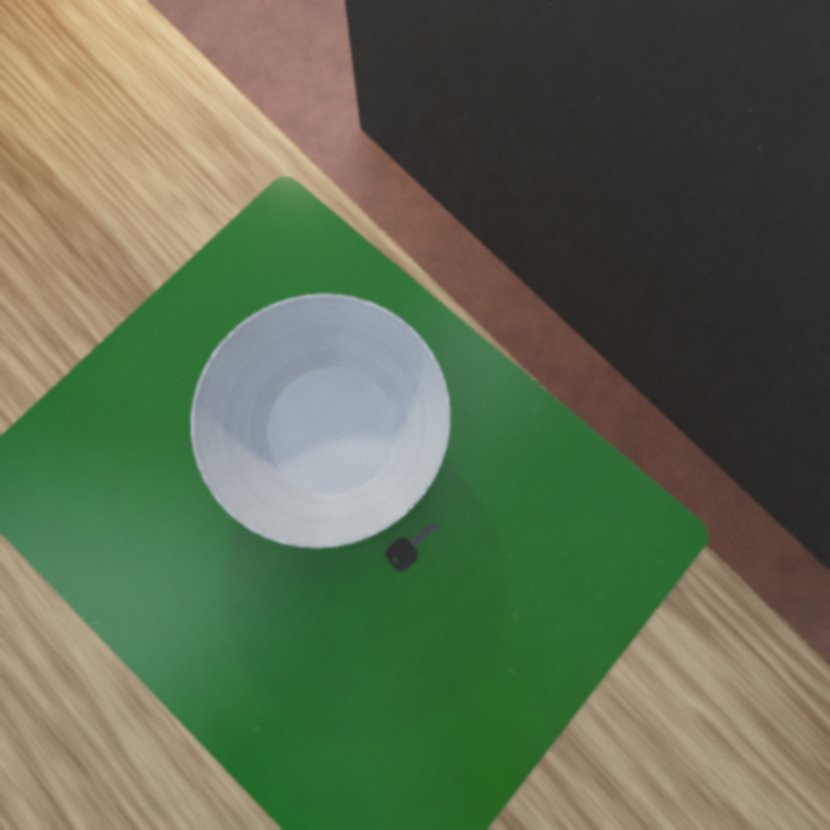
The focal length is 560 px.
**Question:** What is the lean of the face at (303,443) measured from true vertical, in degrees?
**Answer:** 90 deg

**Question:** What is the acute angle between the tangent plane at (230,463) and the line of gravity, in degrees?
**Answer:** 34 deg

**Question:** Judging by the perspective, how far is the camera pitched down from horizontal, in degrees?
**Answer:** 78 deg

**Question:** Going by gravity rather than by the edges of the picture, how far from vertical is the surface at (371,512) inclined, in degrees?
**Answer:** 34 deg

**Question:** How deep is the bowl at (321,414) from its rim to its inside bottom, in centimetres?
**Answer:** 5.9 cm

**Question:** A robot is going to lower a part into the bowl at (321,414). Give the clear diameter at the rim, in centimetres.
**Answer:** 18.8 cm

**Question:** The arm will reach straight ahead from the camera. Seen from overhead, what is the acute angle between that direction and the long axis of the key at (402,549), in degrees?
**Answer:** 47 deg

